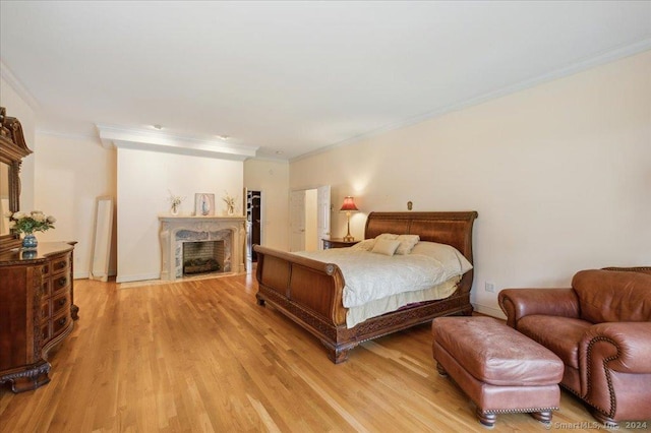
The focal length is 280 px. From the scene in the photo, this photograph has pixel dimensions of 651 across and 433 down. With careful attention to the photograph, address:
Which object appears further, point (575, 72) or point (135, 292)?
point (135, 292)

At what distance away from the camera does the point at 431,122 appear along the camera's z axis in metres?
4.29

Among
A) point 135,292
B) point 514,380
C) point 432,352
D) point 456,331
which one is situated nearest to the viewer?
point 514,380

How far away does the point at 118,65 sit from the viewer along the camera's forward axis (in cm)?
288

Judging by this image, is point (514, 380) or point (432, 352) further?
point (432, 352)

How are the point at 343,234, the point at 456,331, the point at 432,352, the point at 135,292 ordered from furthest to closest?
the point at 343,234, the point at 135,292, the point at 432,352, the point at 456,331

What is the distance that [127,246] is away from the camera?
5.34m

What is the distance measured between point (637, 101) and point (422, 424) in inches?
132

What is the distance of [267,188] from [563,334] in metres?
6.65

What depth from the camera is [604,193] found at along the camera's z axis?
2.73m

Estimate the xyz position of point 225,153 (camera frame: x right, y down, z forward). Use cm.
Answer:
(-217, -135, 611)

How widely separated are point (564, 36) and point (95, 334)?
537cm

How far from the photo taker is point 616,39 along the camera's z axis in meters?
2.47

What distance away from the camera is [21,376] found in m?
2.08

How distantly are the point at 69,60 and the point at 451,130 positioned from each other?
4.52 metres

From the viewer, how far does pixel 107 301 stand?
13.8 ft

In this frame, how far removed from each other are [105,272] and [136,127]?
113 inches

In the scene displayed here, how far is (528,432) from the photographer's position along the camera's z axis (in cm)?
173

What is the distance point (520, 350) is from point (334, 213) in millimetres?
4755

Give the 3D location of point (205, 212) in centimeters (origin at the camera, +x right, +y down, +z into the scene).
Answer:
(-256, -8, 604)

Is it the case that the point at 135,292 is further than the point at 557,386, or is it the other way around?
the point at 135,292

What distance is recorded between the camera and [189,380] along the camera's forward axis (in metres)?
2.23

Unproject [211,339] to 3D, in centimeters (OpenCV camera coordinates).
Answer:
(-119, 129, 294)
